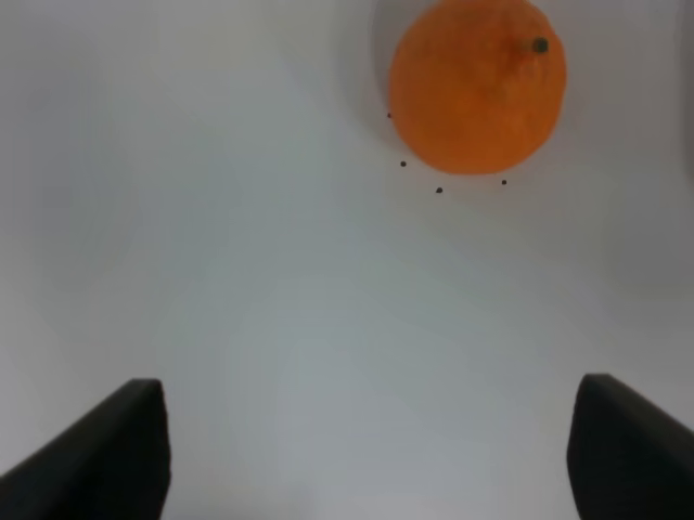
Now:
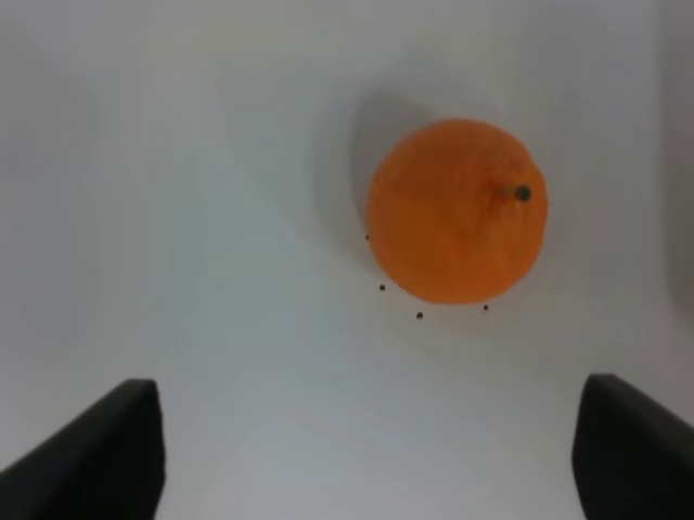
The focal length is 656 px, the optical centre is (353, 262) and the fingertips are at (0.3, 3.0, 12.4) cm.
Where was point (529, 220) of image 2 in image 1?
[548, 79]
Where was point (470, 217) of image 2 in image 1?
[489, 77]
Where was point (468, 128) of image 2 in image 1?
out of view
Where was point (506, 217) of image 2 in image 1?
[525, 75]
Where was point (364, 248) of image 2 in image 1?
[386, 125]
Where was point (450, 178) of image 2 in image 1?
[470, 39]
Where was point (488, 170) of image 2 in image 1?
[507, 27]
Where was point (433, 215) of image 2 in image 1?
[453, 78]
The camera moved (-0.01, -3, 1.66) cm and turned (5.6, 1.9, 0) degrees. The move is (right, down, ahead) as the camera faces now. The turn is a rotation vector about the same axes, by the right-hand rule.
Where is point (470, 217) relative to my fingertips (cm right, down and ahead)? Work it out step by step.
In image 1: (489, 77)
Lens distortion: small
Without the rotation = (489, 77) rotated by (-5.6, -1.9, 0) degrees = (464, 145)
Disparity in y = 145 - 217 = -72 px
Pixels from centre = 145 - 262 = -117 px
Depth = (focal length * move down - pixels from centre * move ahead) / disparity = (656 * (-3) - (-117) * 1.66) / (-72) = (-1968 - (-194.22)) / (-72) = -1773.78 / (-72) = 24.6 cm
Right of the camera = (x - centre x) * depth / focal length = (470 - 353) * 24.6 / 656 = 4.4 cm
Down from the camera = (y - centre y) * depth / focal length = (217 - 262) * 24.6 / 656 = -1.7 cm
From the fingertips = (right, down, depth) - fingertips = (4.4, -1.7, 24.6) - (0.3, 3.0, 12.4) = (4.1, -4.7, 12.2) cm
Between the fingers? no
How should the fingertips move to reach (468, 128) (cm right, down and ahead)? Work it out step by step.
In image 1: out of view, so can't triangulate
Depth ~ 27.8 cm
Right of the camera = (x - centre x) * depth / focal length = (468 - 353) * 27.8 / 656 = 4.9 cm
Down from the camera = (y - centre y) * depth / focal length = (128 - 262) * 27.8 / 656 = -5.7 cm
From the fingertips = (right, down, depth) - fingertips = (4.9, -5.7, 27.8) - (0.3, 3.0, 12.4) = (4.6, -8.7, 15.4) cm
Between the fingers? no
